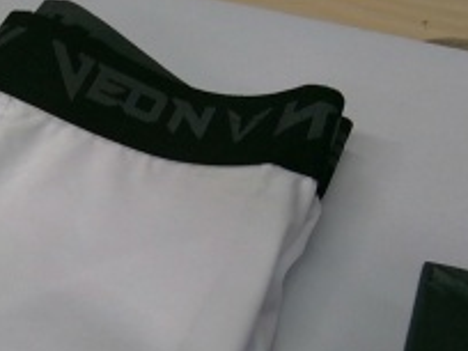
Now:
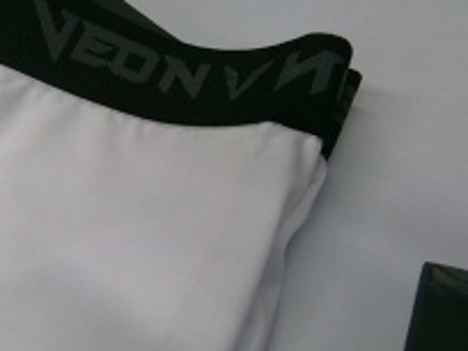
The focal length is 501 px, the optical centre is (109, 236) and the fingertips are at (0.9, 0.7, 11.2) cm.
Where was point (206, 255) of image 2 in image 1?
[210, 284]
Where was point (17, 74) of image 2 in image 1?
[36, 110]
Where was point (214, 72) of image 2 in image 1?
[218, 115]
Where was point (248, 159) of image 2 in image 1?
[250, 197]
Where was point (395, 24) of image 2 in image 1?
[383, 76]
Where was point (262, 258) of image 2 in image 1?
[263, 287]
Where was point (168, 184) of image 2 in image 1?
[175, 217]
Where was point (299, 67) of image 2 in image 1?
[297, 115]
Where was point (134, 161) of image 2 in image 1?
[143, 195]
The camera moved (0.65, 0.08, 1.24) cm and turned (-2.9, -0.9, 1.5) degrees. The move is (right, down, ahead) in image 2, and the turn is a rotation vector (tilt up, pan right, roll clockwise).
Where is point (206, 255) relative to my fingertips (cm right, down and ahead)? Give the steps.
Match in image 1: (210, 284)
Lens distortion: small
Without the rotation = (210, 284) rotated by (2.9, 0.9, -1.5) degrees = (219, 256)
Shift in x = 219 - 206 = 13 px
Pixels from centre = 219 - 109 = 110 px
Depth = (focal length * move right - pixels from centre * move ahead) / shift = (501 * 0.65 - 110 * 1.24) / 13 = (325.65 - 136.4) / 13 = 189.25 / 13 = 14.6 cm
Right of the camera = (x - centre x) * depth / focal length = (206 - 109) * 14.6 / 501 = 2.8 cm
Down from the camera = (y - centre y) * depth / focal length = (255 - 236) * 14.6 / 501 = 0.6 cm
From the fingertips = (right, down, depth) - fingertips = (2.8, 0.6, 14.6) - (0.9, 0.7, 11.2) = (1.9, -0.1, 3.4) cm
Between the fingers? no
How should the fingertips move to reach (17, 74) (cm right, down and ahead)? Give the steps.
Match in image 1: (36, 110)
Lens distortion: small
Without the rotation = (36, 110) rotated by (2.9, 0.9, -1.5) degrees = (39, 85)
Shift in x = 39 - 17 = 22 px
Pixels from centre = 39 - 109 = -70 px
Depth = (focal length * move right - pixels from centre * move ahead) / shift = (501 * 0.65 - (-70) * 1.24) / 22 = (325.65 - (-86.8)) / 22 = 412.45 / 22 = 18.7 cm
Right of the camera = (x - centre x) * depth / focal length = (17 - 109) * 18.7 / 501 = -3.4 cm
Down from the camera = (y - centre y) * depth / focal length = (74 - 236) * 18.7 / 501 = -6.0 cm
From the fingertips = (right, down, depth) - fingertips = (-3.4, -6.0, 18.7) - (0.9, 0.7, 11.2) = (-4.3, -6.7, 7.5) cm
Between the fingers? no
